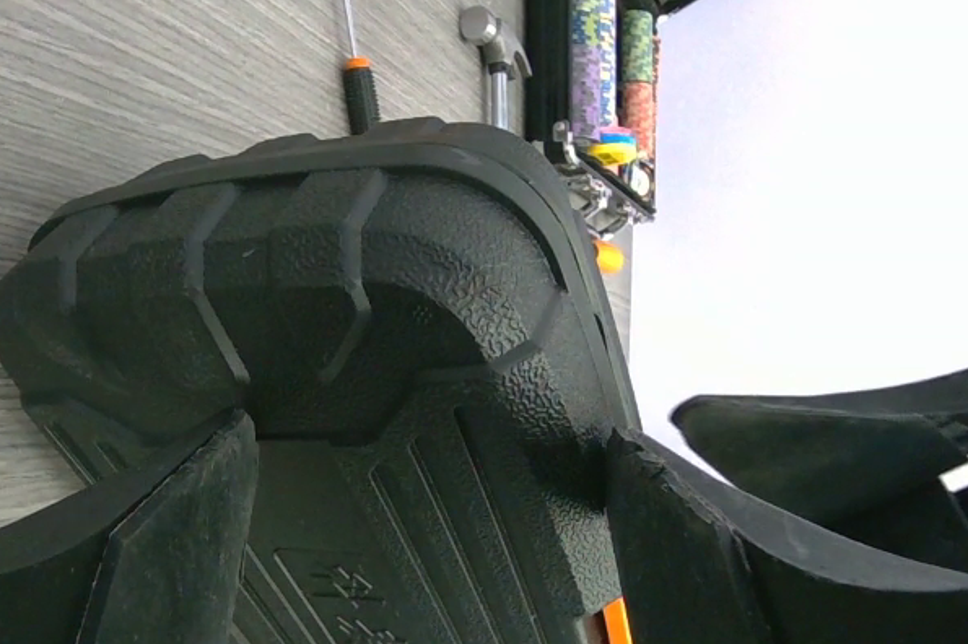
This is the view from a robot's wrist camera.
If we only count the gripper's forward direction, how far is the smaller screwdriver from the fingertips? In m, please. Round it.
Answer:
Around 0.21 meters to go.
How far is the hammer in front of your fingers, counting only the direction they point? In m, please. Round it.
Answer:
Looks like 0.32 meters.
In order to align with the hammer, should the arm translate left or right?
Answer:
right
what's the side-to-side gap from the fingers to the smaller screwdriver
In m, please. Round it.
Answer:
That's 0.03 meters to the left.
